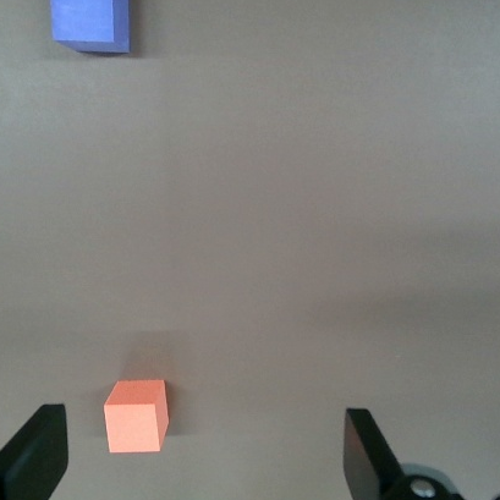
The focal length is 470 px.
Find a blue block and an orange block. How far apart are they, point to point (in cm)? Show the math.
Blue block: at (89, 1), depth: about 44.5 cm
Orange block: at (136, 405), depth: about 54.4 cm
Offset in the image plane: about 41.6 cm
Depth offset = 54.4 - 44.5 = 9.9 cm
Straight-line distance = sqrt(offset in the image plane^2 + depth offset^2) = sqrt(41.6^2 + 9.9^2) = 42.8 cm
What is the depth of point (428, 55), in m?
0.509
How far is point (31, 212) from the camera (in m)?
0.552
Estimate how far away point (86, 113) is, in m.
0.526
